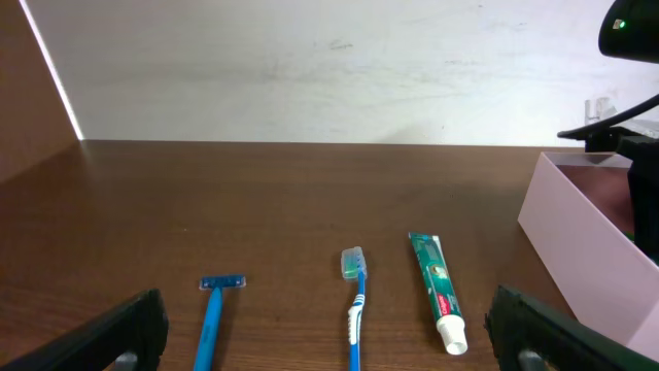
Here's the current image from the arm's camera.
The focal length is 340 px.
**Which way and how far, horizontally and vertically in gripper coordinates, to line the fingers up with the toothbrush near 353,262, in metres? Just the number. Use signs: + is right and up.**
(0.023, -0.148)

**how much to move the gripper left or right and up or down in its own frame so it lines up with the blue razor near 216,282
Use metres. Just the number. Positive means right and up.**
(-0.111, -0.156)

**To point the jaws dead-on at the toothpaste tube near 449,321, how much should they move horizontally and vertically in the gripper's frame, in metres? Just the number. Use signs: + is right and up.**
(0.095, -0.142)

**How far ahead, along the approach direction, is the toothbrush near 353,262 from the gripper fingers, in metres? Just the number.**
0.202

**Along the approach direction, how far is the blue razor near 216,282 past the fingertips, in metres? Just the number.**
0.180

